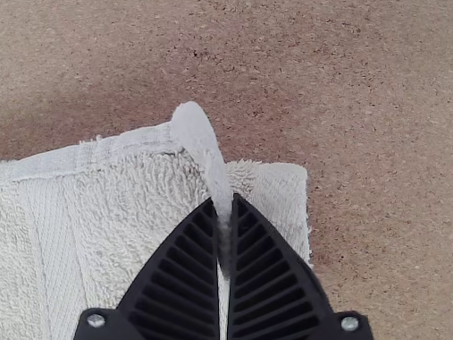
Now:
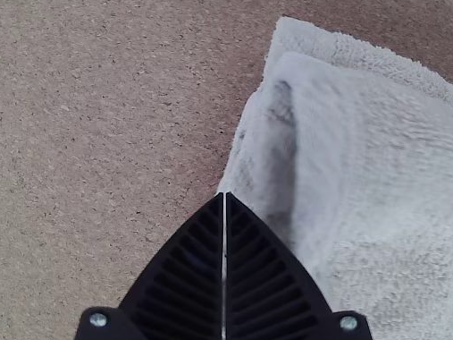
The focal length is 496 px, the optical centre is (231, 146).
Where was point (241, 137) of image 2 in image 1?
out of view
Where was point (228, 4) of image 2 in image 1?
out of view
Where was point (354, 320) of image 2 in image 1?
on the gripper
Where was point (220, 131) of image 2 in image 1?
out of view
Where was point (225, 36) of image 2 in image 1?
out of view
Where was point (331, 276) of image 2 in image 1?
out of view
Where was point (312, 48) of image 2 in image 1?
out of view
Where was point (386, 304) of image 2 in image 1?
out of view
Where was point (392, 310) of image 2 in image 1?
out of view
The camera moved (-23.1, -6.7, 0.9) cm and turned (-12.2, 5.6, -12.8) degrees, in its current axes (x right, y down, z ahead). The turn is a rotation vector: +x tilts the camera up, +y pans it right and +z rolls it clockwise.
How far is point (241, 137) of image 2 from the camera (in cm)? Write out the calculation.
Same point in image 1: out of view, so can't triangulate
Estimated depth ≈ 16.2 cm
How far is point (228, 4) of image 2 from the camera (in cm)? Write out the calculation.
Same point in image 1: out of view, so can't triangulate
Estimated depth ≈ 16.6 cm
